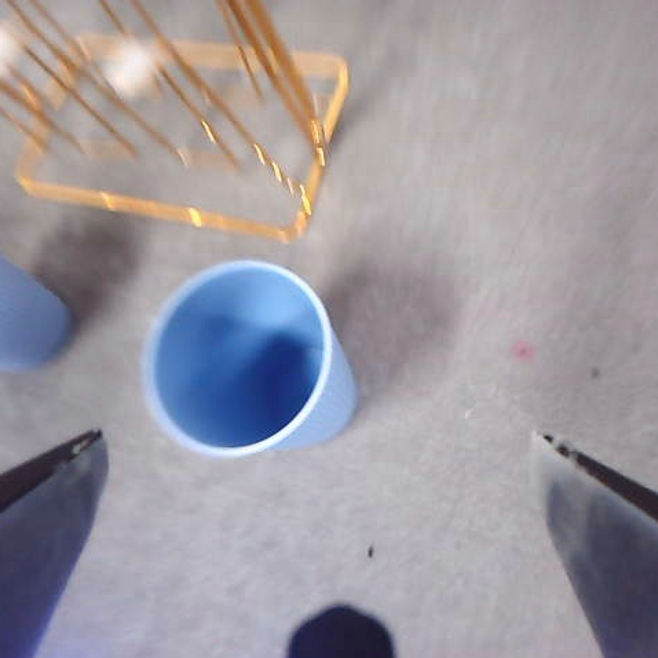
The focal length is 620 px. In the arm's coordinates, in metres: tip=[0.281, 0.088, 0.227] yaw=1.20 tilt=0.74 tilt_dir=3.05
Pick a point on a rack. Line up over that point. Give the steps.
Rack: at (186, 124)
Spot straight below the gripper: (431, 519)
Error right in the picture: about -0.156 m
Error up in the picture: about 0.261 m
Picture right, in the arm's axes = (cos(yaw), sin(yaw)) = (cos(1.20), sin(1.20)) = (0.362, 0.932)
Picture up, in the arm's axes = (-sin(yaw), cos(yaw)) = (-0.932, 0.362)
Move = error right * picture right + error up * picture up = -0.156 * (0.362, 0.932) + 0.261 * (-0.932, 0.362) = (-0.300, -0.051) m
Target = tip + move = (0.281, 0.088) + (-0.300, -0.051) = (-0.019, 0.037) m
Distance to move = sqrt((-0.300)^2 + (-0.051)^2) = 0.304 m
Already lined up (within 0.02 m)? 0.304 >= 0.02, so no
